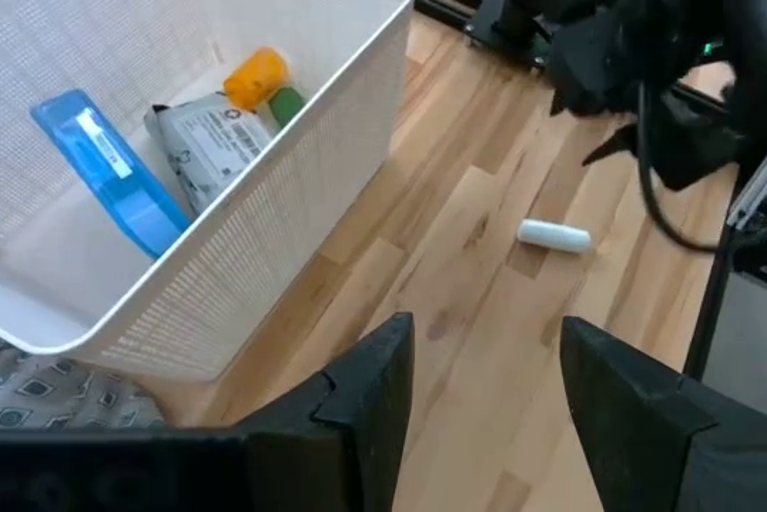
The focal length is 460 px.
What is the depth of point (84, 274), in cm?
45.6
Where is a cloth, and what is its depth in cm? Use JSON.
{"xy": [54, 395], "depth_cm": 38.7}
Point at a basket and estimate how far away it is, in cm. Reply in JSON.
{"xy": [137, 314], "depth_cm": 25.6}
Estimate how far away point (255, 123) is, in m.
0.508
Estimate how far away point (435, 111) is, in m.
0.603
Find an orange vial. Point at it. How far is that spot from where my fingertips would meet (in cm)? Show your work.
Where the fingertips would meet: at (495, 339), depth ≈ 11.0 cm
Orange vial: at (260, 76), depth ≈ 50.8 cm
Ahead = object depth - fingertip depth = 50.8 - 11.0 = 39.8 cm
Right of the fingertips ≈ -22.3 cm
Down from the fingertips ≈ -22.1 cm
Straight-line distance = √(ahead² + right² + down²) = √(39.8² + (-22.3)² + (-22.1)²) = 50.7 cm
